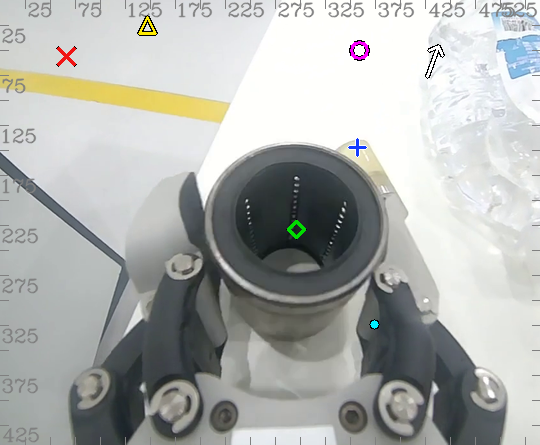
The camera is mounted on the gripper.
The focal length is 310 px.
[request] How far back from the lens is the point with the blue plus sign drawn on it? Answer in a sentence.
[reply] Its depth is about 15.2 cm.
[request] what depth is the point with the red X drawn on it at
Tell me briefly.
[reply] Depth: 121.1 cm.
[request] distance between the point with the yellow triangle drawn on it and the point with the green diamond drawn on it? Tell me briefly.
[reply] ~156.4 cm
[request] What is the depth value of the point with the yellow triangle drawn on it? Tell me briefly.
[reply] Depth: 130.9 cm.
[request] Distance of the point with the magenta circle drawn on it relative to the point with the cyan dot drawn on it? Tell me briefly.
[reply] Roughly 22.9 cm in a straight line.
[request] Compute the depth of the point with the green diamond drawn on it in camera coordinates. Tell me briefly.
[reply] 12.5 cm from the camera.
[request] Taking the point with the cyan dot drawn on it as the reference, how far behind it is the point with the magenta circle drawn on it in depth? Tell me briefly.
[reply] 15.0 cm, approximately.
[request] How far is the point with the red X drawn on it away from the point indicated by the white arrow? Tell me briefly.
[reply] Around 148.6 cm.
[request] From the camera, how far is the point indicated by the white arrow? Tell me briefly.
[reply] Depth: 18.0 cm.
